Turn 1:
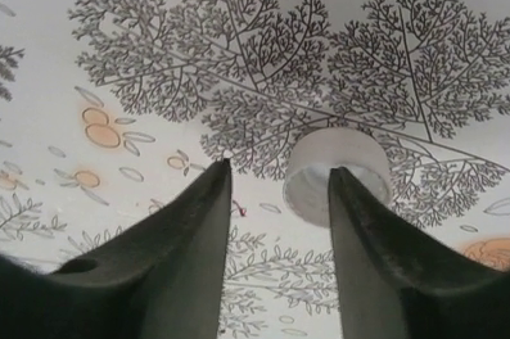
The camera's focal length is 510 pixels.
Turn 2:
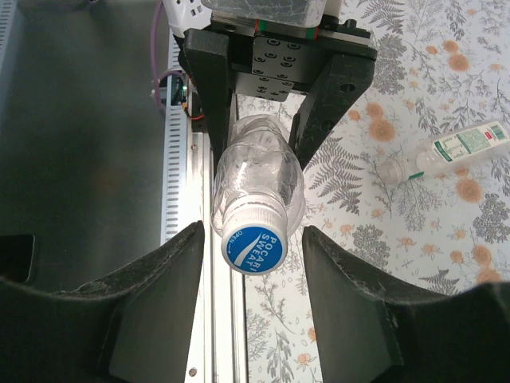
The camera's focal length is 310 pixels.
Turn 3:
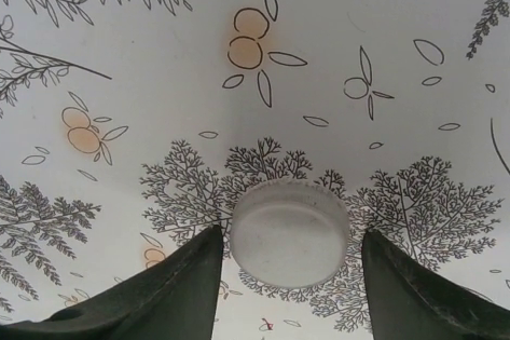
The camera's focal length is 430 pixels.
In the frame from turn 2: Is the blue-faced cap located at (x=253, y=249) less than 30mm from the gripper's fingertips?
Yes
